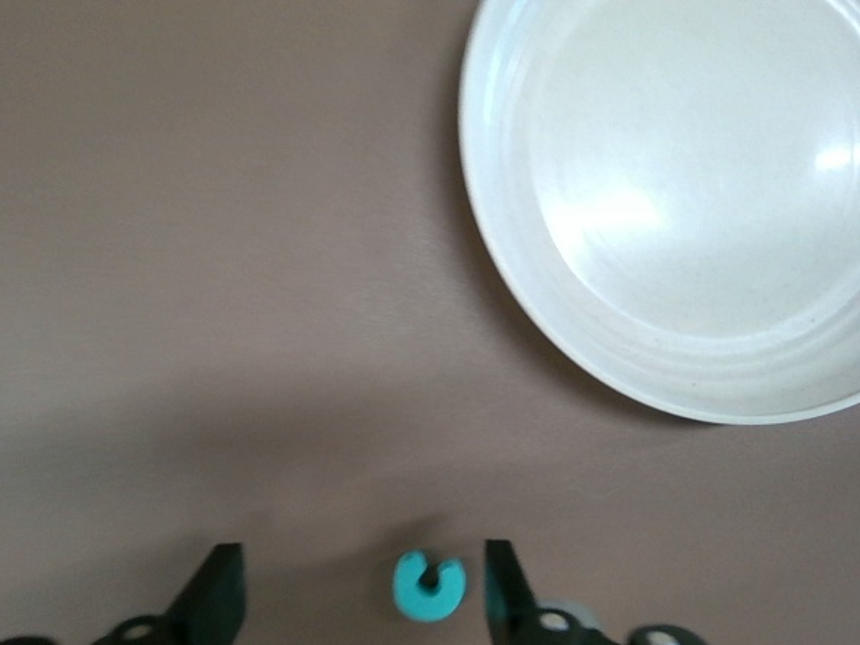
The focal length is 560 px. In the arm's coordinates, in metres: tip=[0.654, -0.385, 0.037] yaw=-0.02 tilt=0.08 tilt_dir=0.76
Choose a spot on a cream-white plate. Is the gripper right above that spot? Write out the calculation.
Cream-white plate: pixel (686, 216)
Where the gripper would land: (366, 517)
Offset right in the picture ≈ 0.124 m
Offset up in the picture ≈ 0.110 m
Picture right, in the arm's axes = (cos(yaw), sin(yaw)) = (cos(-0.02), sin(-0.02)) = (1.000, -0.020)
Picture up, in the arm's axes = (-sin(yaw), cos(yaw)) = (0.020, 1.000)
Move = offset right * picture right + offset up * picture up = 0.124 * (1.000, -0.020) + 0.110 * (0.020, 1.000) = (0.126, 0.108) m
New position = tip + move = (0.654, -0.385) + (0.126, 0.108) = (0.780, -0.277) m
Length of the move = sqrt(0.126^2 + 0.108^2) = 0.166 m
Lined up (within 0.02 m)? 0.166 >= 0.02, so no
